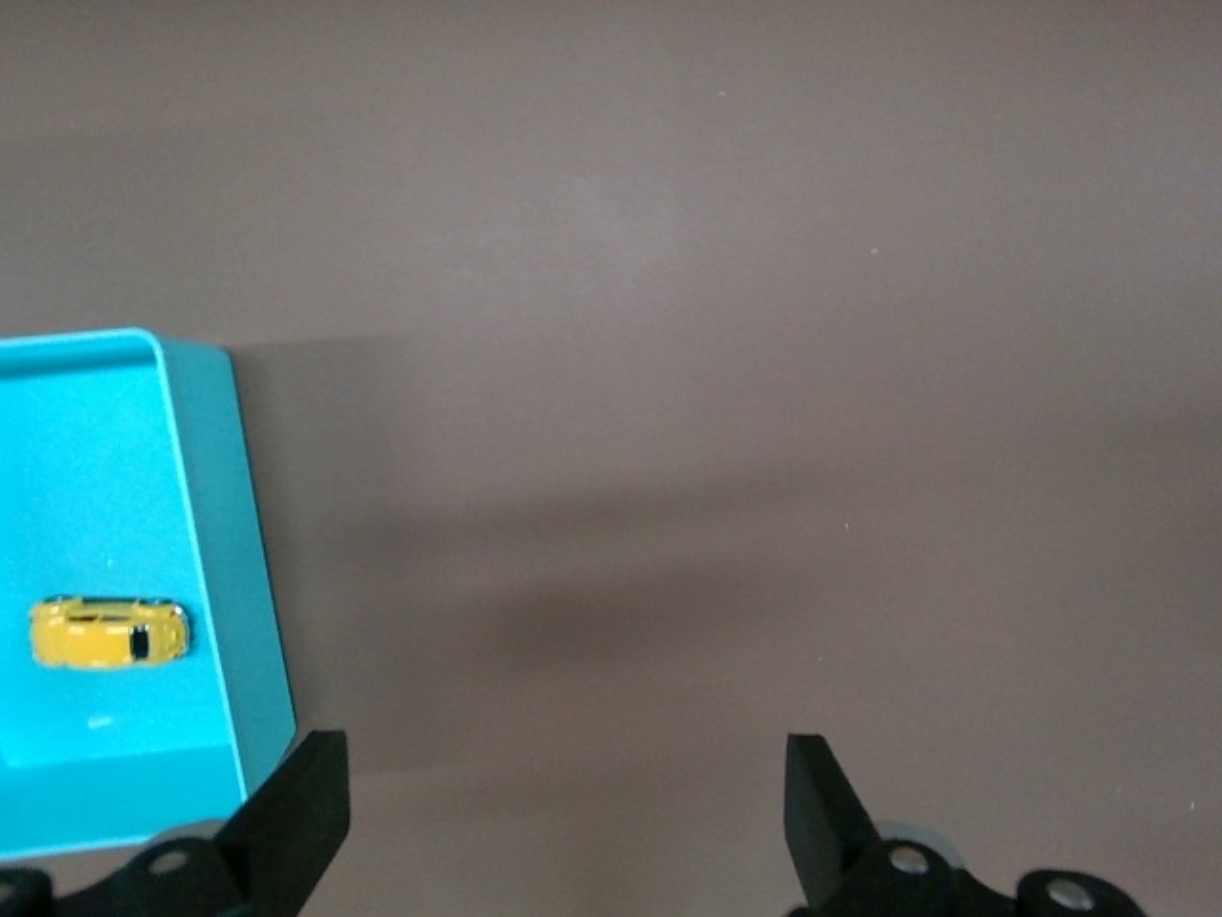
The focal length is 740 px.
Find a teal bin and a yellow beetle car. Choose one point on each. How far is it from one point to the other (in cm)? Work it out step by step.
Teal bin: at (125, 472), depth ~ 53.4 cm
Yellow beetle car: at (79, 631), depth ~ 51.2 cm
Gap in the image plane ~ 11.2 cm
Depth gap = 53.4 - 51.2 = 2.2 cm
Total distance = sqrt(gap in the image plane**2 + depth gap**2) = sqrt(11.2**2 + 2.2**2) = 11.4 cm
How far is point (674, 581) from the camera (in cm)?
56.1
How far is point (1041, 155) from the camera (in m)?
0.519
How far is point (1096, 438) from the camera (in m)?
0.554
